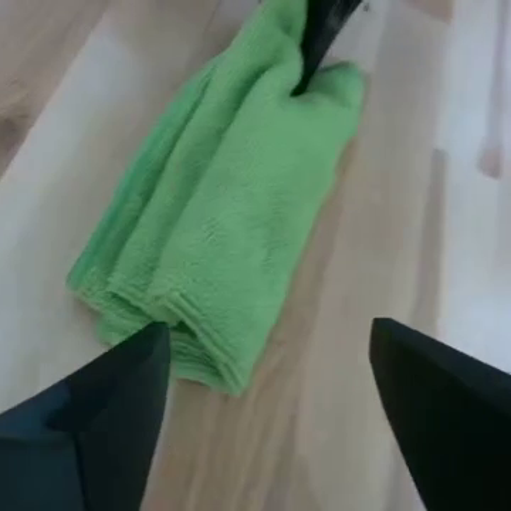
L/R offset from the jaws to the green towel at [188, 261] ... left 2.2 cm
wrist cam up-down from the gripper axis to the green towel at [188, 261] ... up 0.6 cm
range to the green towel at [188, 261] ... 14.2 cm
